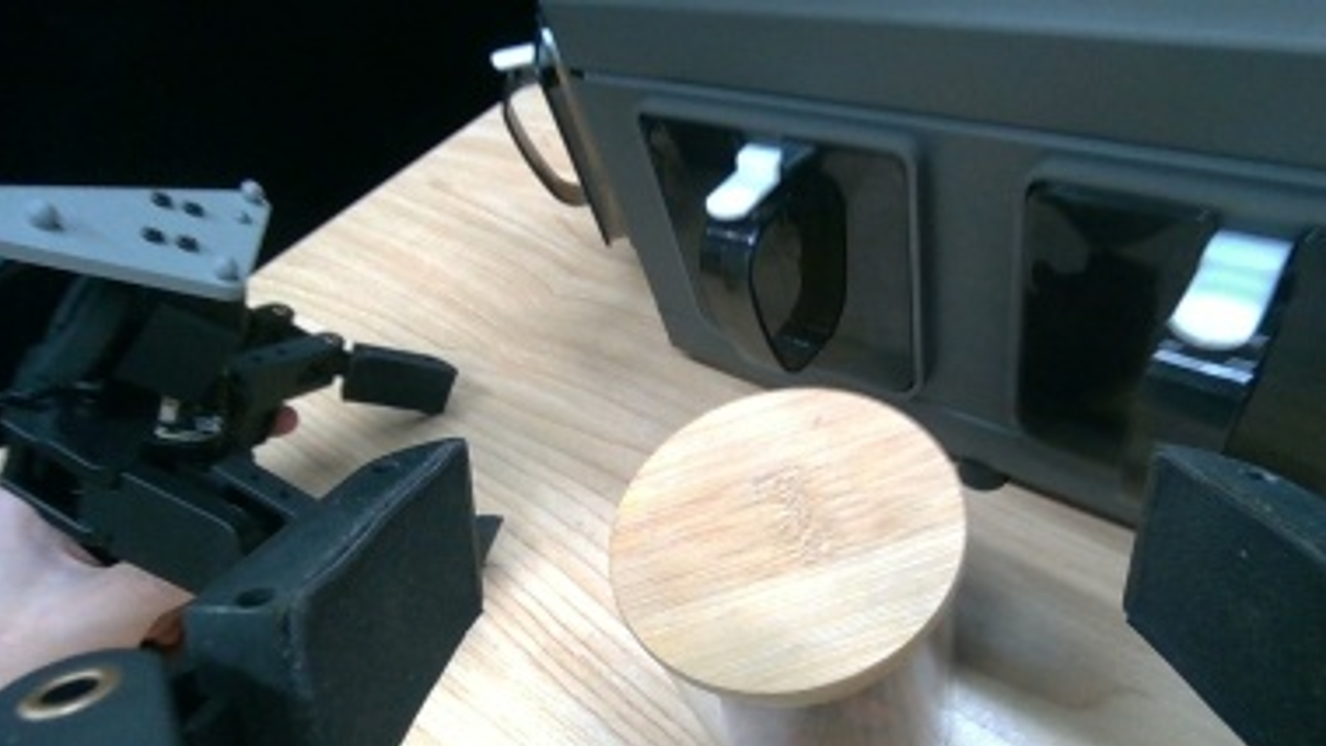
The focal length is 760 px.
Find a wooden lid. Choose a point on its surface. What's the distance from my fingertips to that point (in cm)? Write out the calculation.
Where the fingertips would meet: at (793, 464), depth ≈ 11.2 cm
Wooden lid: at (788, 527), depth ≈ 14.1 cm
Forward = object depth - fingertip depth = 14.1 - 11.2 = 2.9 cm
Right of the fingertips ≈ 0.1 cm
Down from the fingertips ≈ 1.3 cm
Total distance = √(forward² + right² + down²) = √(2.9² + 0.1² + 1.3²) = 3.2 cm
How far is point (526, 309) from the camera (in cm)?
35.5
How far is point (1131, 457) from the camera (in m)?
0.15
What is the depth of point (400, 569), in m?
0.08
